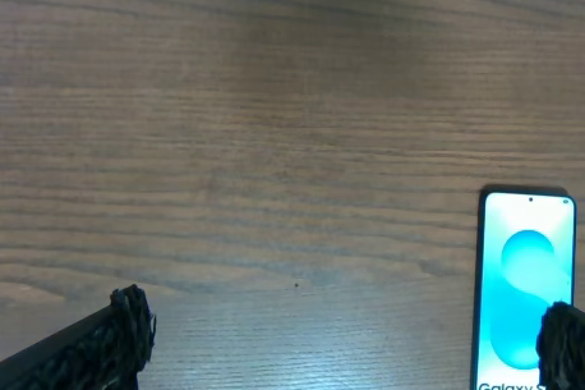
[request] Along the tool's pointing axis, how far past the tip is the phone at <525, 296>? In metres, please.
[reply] 0.166
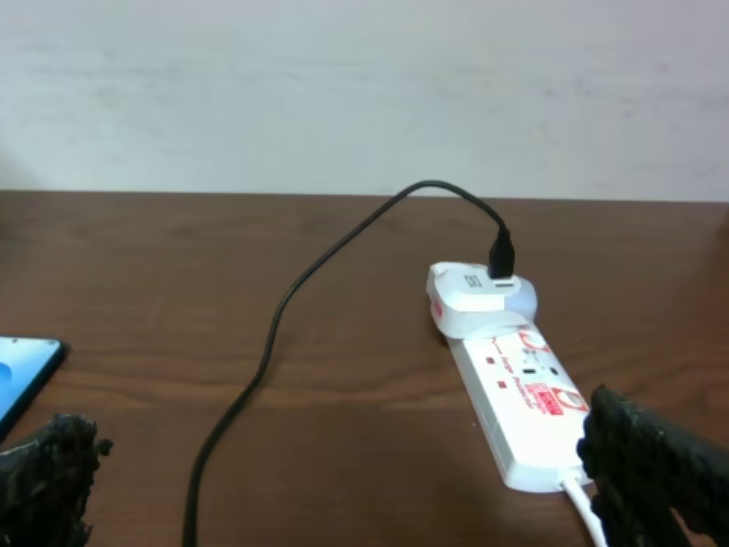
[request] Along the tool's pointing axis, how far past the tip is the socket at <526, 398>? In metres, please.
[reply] 0.169
